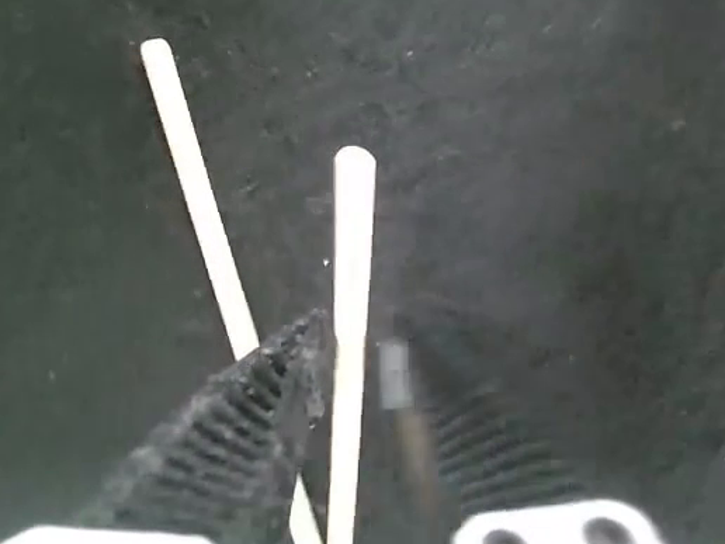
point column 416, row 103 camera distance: 0.142 metres
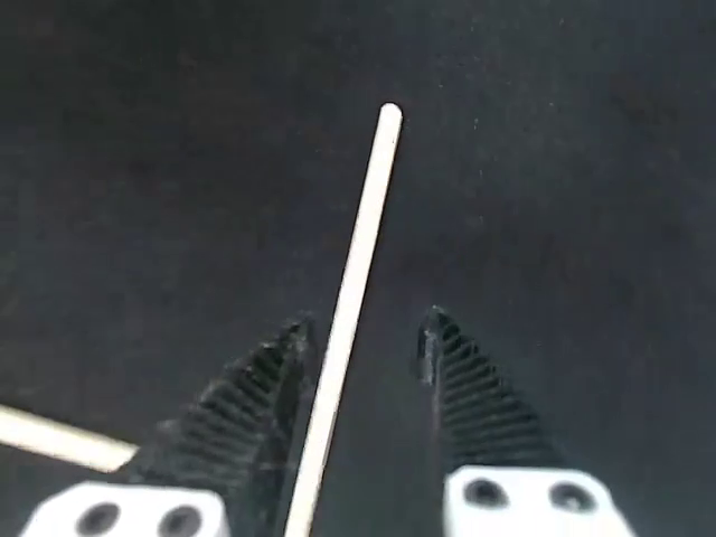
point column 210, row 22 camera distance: 0.153 metres
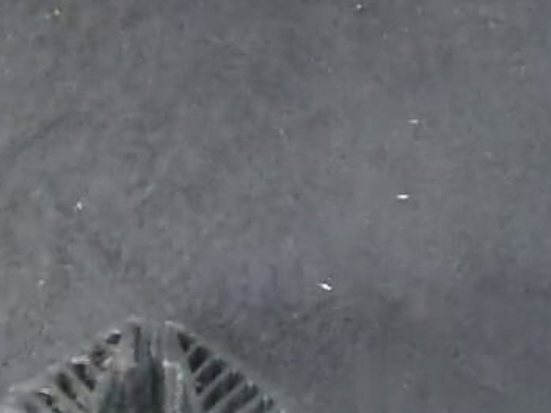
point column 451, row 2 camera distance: 0.152 metres
